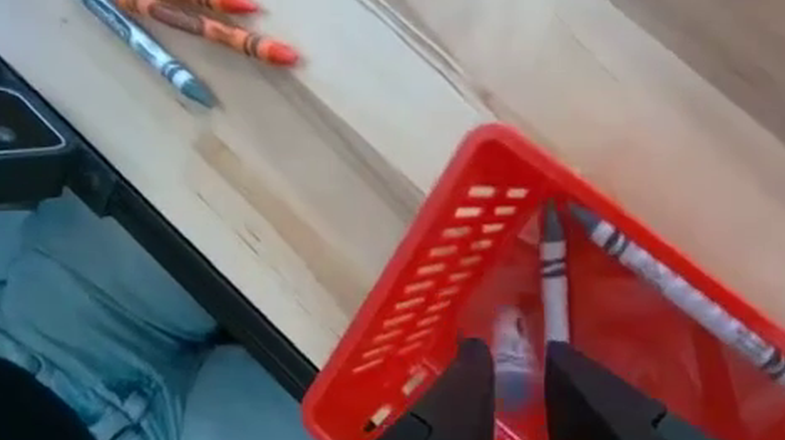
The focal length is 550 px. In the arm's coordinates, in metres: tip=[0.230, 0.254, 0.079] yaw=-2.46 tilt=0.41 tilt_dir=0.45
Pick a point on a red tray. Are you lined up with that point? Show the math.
Red tray: at (430, 313)
Going straight down, the gripper lands at: (603, 264)
Gap right in the picture ~ -0.055 m
Gap up in the picture ~ -0.019 m
Picture right, in the arm's axes = (cos(yaw), sin(yaw)) = (cos(-2.46), sin(-2.46)) = (-0.777, -0.630)
Picture up, in the arm's axes = (-sin(yaw), cos(yaw)) = (0.630, -0.777)
Move = gap right * picture right + gap up * picture up = -0.055 * (-0.777, -0.630) + (-0.019) * (0.630, -0.777) = (0.031, 0.049) m
Goal = tip + move = (0.230, 0.254) + (0.031, 0.049) = (0.261, 0.303) m
Distance to move = sqrt(0.031**2 + 0.049**2) = 0.058 m
Lined up (within 0.02 m)? 0.058 >= 0.02, so no
